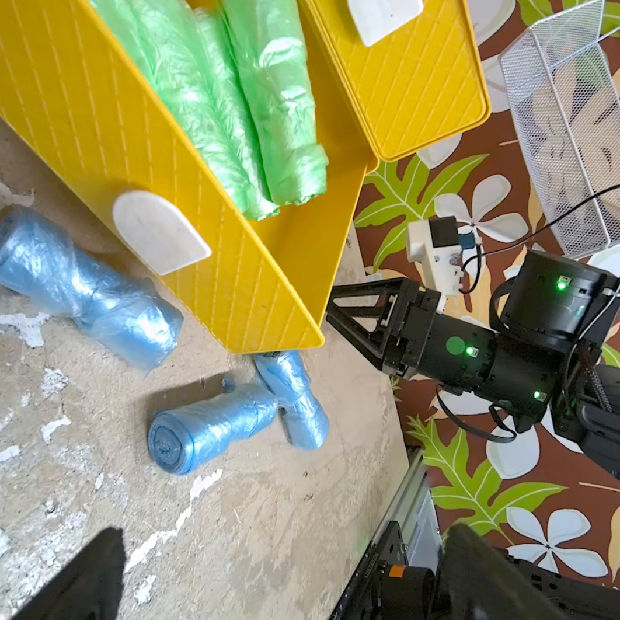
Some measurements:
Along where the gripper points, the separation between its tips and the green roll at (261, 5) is one hundred eighty-two millimetres.
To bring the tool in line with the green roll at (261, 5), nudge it left.
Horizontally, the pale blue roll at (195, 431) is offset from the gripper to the left.
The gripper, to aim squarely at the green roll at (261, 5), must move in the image up.
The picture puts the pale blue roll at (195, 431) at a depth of two hundred forty-two millimetres.
